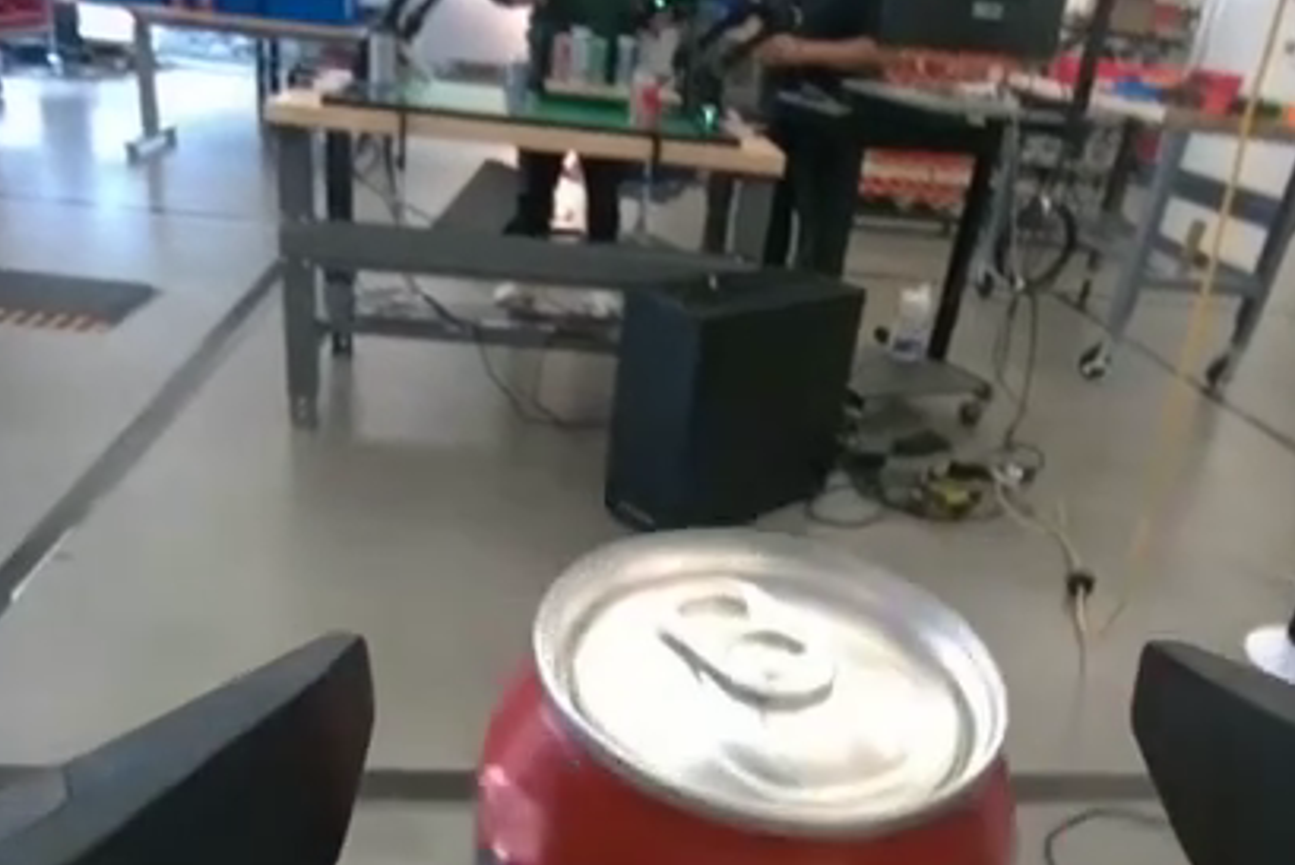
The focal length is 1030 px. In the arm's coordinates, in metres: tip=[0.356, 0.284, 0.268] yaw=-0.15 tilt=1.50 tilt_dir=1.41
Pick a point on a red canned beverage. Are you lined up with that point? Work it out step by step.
Red canned beverage: at (751, 796)
Where the gripper would land if it went straight down: (754, 704)
Offset right in the image ~ 0.000 m
Offset up in the image ~ -0.011 m
Image right, in the arm's axes = (cos(yaw), sin(yaw)) = (cos(-0.15), sin(-0.15)) = (0.989, -0.149)
Image up, in the arm's axes = (-sin(yaw), cos(yaw)) = (0.149, 0.989)
Move = offset right * image right + offset up * image up = 0.000 * (0.989, -0.149) + (-0.011) * (0.149, 0.989) = (-0.002, -0.011) m
New position = tip + move = (0.356, 0.284) + (-0.002, -0.011) = (0.354, 0.273) m
Length of the move = sqrt((-0.002)**2 + (-0.011)**2) = 0.011 m
Lined up (within 0.02 m)? 0.011 < 0.02, so yes
